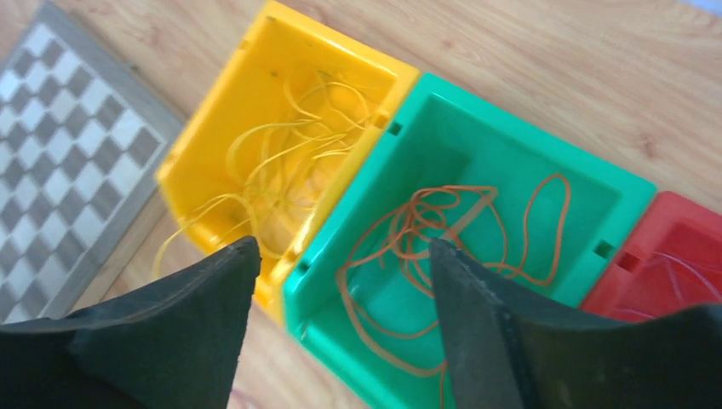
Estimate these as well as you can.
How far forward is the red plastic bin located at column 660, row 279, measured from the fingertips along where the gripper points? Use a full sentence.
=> Ignoring sideways offset, the red plastic bin located at column 660, row 279 is ahead of the fingertips along the tool axis by 2cm.
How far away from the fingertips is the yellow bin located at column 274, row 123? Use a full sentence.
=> The straight-line distance between the gripper tips and the yellow bin located at column 274, row 123 is 16cm.
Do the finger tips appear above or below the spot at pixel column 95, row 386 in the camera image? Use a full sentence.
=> The finger tips appear above the spot at pixel column 95, row 386 in the camera image.
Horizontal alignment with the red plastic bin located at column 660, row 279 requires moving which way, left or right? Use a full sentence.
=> In this image, the red plastic bin located at column 660, row 279 sits on the gripper's right.
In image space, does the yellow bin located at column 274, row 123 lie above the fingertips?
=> Yes.
